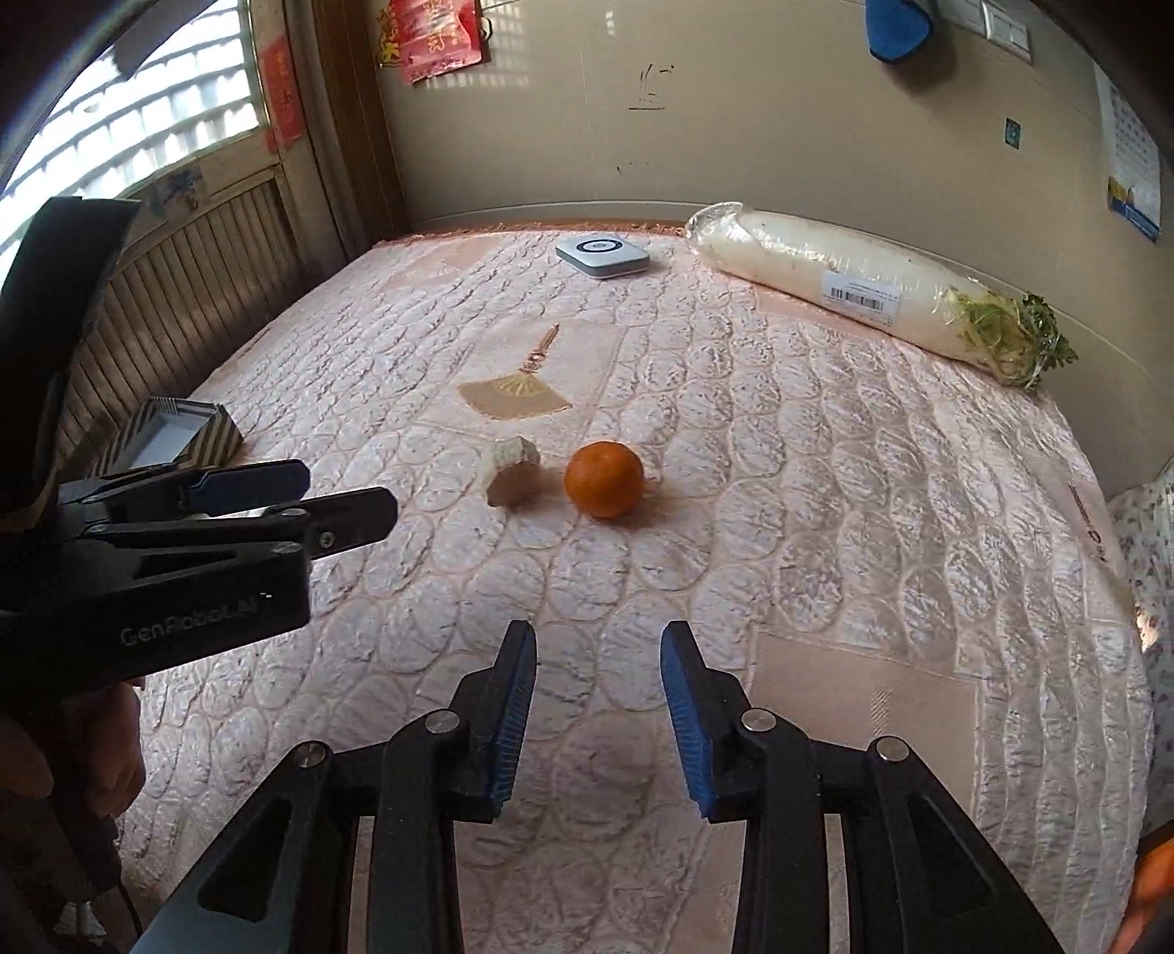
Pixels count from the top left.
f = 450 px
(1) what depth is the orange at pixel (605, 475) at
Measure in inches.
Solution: 6.9 inches
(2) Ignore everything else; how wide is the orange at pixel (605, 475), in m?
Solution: 0.031 meters
